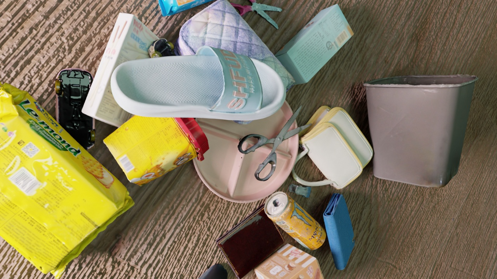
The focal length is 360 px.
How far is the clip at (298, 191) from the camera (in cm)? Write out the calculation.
Edge pixels: (288, 189), (310, 192)
Physical size parallel to the image plane ≈ 4.7 cm
Size in pixels = √((310 − 288)² + (192 − 189)²) = 22 px
Distance = focal length × physical size ÷ size in pixels = 360 × 4.7 ÷ 22 = 76.9 cm
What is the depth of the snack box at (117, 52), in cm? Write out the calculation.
Edge pixels: (139, 20), (101, 121)
Physical size parallel to the image plane ≈ 16.3 cm
Size in pixels = √((139 − 101)² + (121 − 20)²) = 108 px
Distance = focal length × physical size ÷ size in pixels = 360 × 16.3 ÷ 108 = 54.3 cm
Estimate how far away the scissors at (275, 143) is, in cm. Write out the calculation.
Edge pixels: (238, 144), (300, 110)
Physical size parallel to the image plane ≈ 13.5 cm
Size in pixels = √((300 − 238)² + (144 − 110)²) = 71 px
Distance = focal length × physical size ÷ size in pixels = 360 × 13.5 ÷ 71 = 68.5 cm
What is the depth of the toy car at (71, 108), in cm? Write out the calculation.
Edge pixels: (82, 69), (85, 148)
Physical size parallel to the image plane ≈ 11.7 cm
Size in pixels = √((85 − 82)² + (148 − 69)²) = 79 px
Distance = focal length × physical size ÷ size in pixels = 360 × 11.7 ÷ 79 = 53.3 cm
